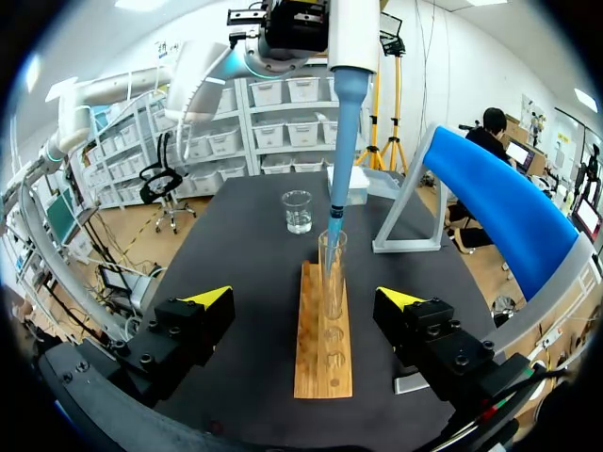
Of the two, the test tube at <332, 272> and the spot at <385, 239>, which one is farther back?
Answer: the spot at <385, 239>
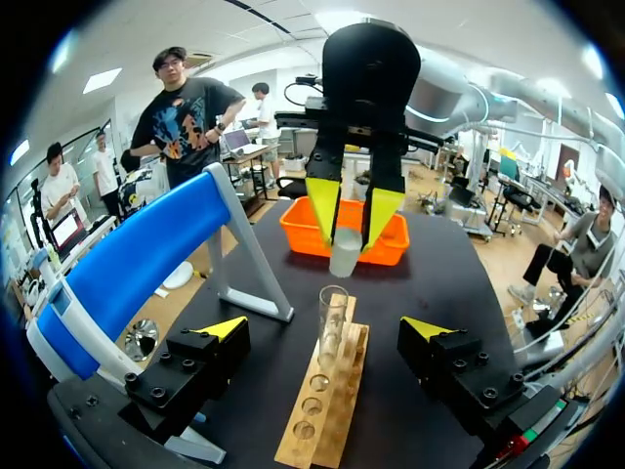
Of the two, the spot at <354, 275> and the pale stopper at <344, 253>, which one is farther back?
Answer: the spot at <354, 275>
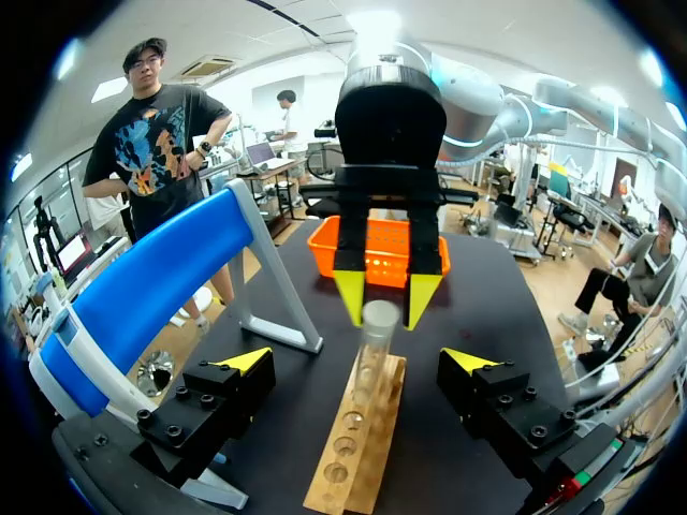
Of the two, the spot at <224, 246> and the stand at <162, 279>, which one is farther back?
Answer: the spot at <224, 246>
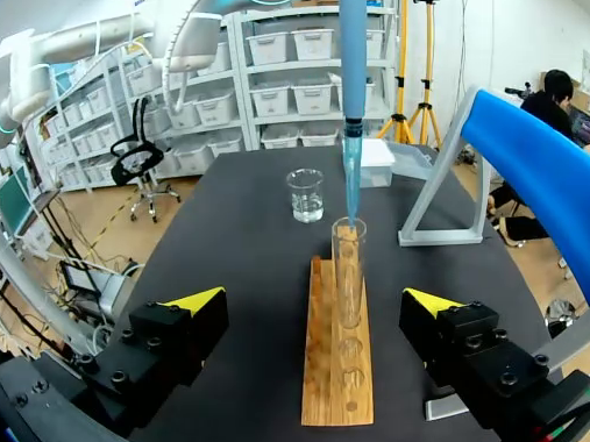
Of the two, the white tip box at <377, 162> and the spot at <128, 291>, which one is farther back?
Answer: the spot at <128, 291>
